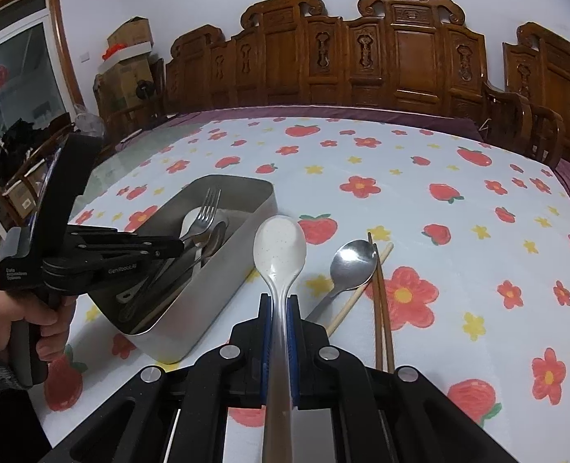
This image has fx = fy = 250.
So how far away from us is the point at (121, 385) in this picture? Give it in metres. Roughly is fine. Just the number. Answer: 0.16
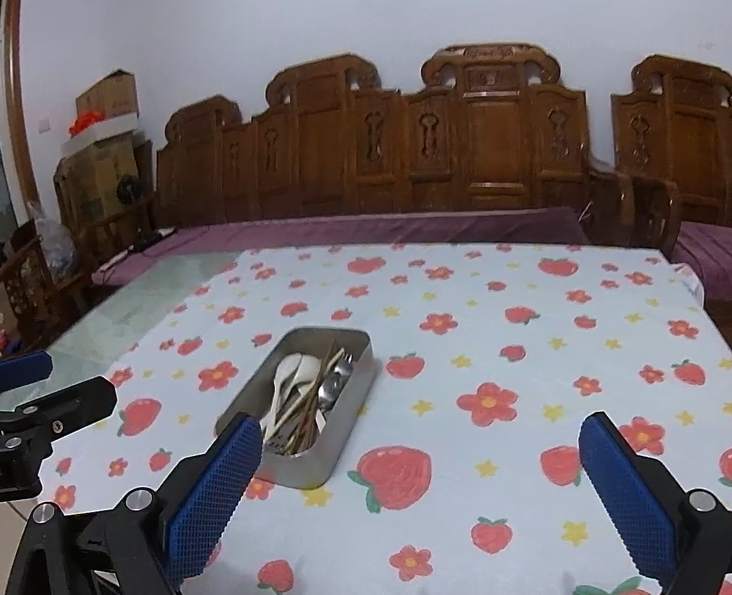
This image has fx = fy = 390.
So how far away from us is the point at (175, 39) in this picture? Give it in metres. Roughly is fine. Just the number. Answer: 1.60
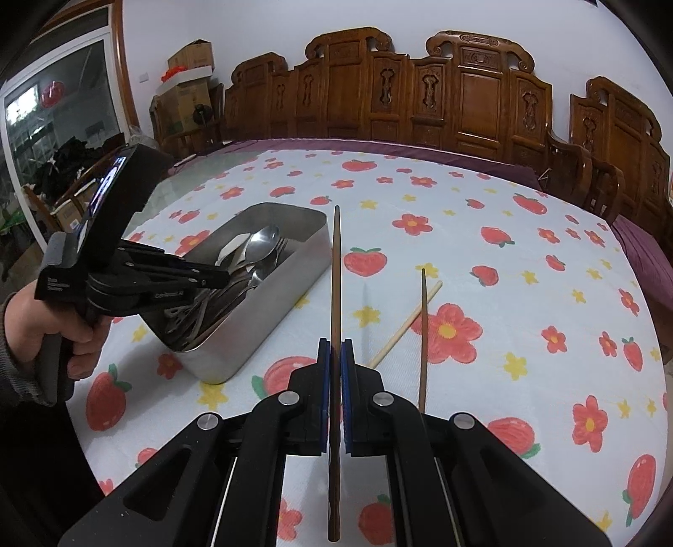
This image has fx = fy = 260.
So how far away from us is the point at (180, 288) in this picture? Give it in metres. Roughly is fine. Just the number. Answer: 0.15
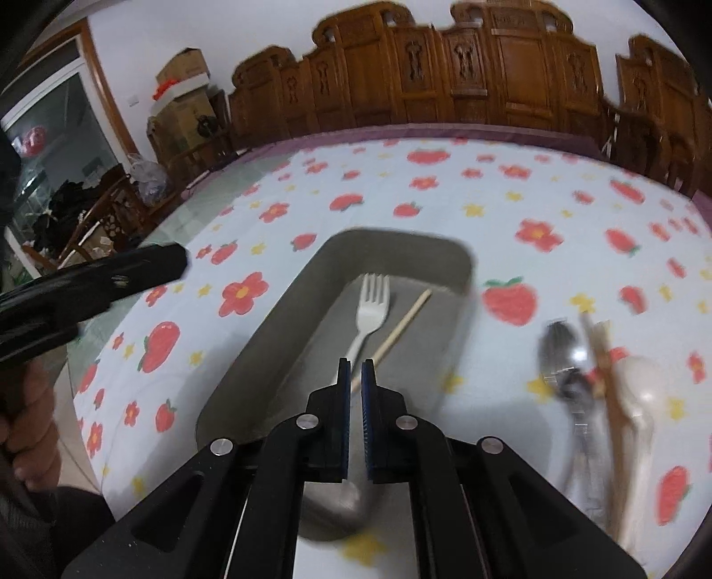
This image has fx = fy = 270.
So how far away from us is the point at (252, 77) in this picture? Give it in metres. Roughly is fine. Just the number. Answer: 1.20
